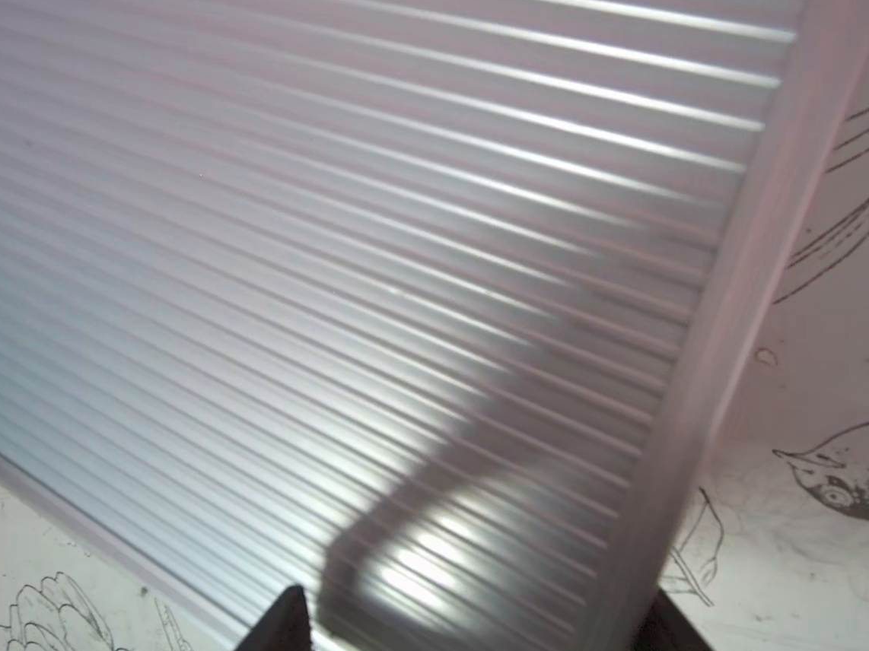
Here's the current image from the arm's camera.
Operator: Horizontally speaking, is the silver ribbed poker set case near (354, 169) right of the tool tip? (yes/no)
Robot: no
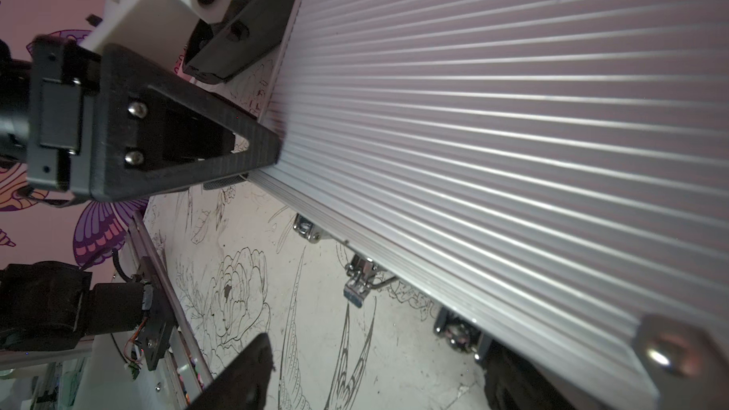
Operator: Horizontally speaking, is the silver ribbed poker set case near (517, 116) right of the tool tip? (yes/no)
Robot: yes
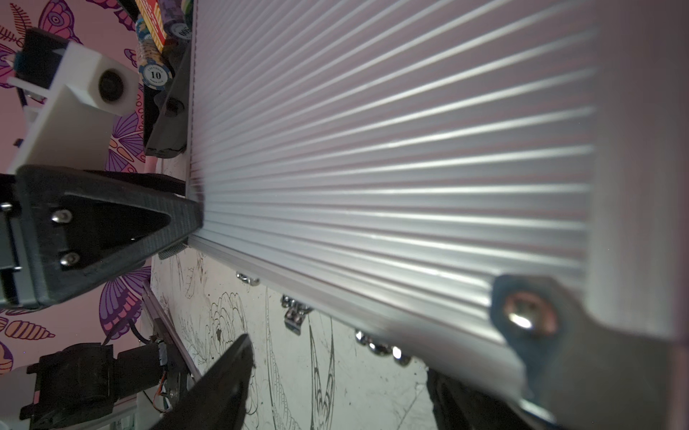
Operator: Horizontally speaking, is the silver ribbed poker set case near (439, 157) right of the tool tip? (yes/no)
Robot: yes
